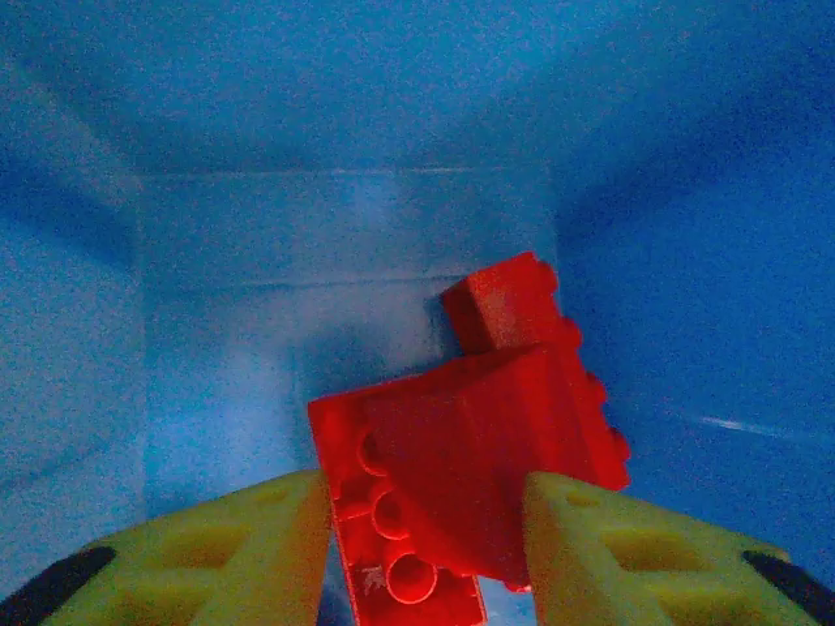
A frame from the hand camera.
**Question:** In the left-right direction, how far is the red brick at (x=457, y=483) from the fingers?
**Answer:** Right: 0.6 cm

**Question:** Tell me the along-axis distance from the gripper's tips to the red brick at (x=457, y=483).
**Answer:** Approximately 0.7 cm

